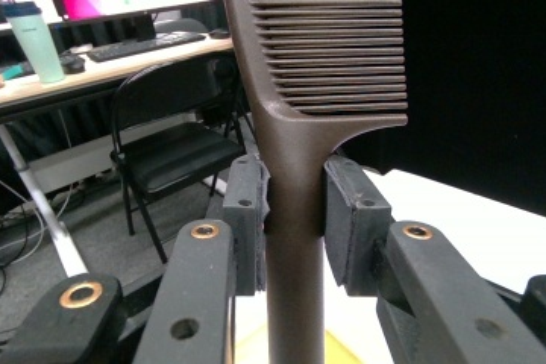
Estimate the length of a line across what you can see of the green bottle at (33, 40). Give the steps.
Physical span: about 8.2 cm
Endpoints: (21, 47), (49, 33)
Apparent span = sqrt((49 - 21)^2 + (47 - 33)^2) = 31 px
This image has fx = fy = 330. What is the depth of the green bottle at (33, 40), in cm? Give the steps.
Depth = focal length * physical span / apparent span = 330 * 8.2 / 31 = 87.3 cm
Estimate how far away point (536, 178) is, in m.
0.91
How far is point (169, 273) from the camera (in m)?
0.06
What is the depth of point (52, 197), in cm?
166.1
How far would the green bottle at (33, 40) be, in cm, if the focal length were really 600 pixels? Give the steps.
Depth = focal length * physical span / apparent span = 600 * 8.2 / 31 = 158.7 cm
